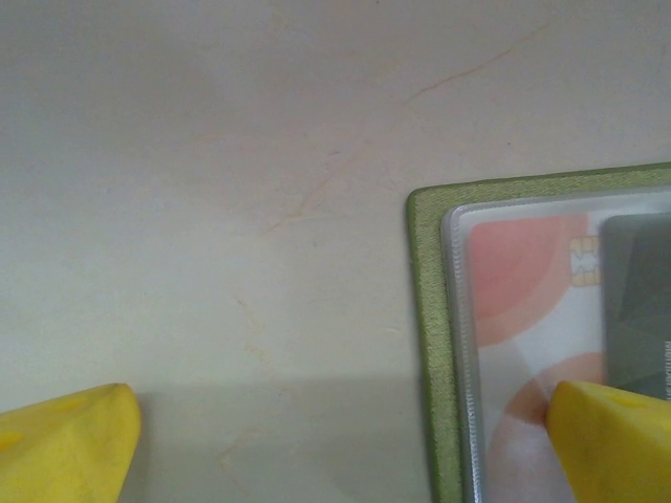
Along the camera's viewing axis, point [398, 161] is 9.9 centimetres out.
The camera sees point [146, 22] at a depth of 9.7 centimetres.
The distance from the camera to point [211, 422] is 10.1 centimetres.
The camera is separated from point [309, 180] by 9.9 centimetres.
In camera coordinates, point [403, 450] has a depth of 10.1 centimetres.
